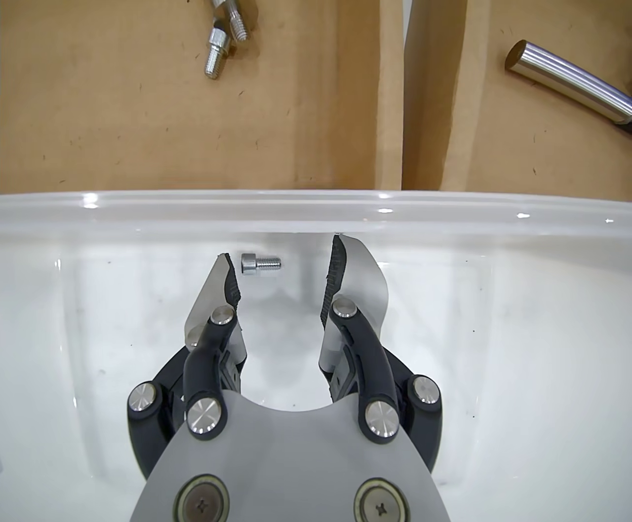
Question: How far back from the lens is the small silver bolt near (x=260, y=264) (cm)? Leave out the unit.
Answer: 13.5

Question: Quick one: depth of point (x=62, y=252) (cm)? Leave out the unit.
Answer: 13.9

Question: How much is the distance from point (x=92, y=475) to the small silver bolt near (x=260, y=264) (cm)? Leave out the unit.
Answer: 19.9

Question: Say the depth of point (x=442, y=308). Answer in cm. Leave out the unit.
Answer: 14.2

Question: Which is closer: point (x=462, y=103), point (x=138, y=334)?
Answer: point (x=462, y=103)

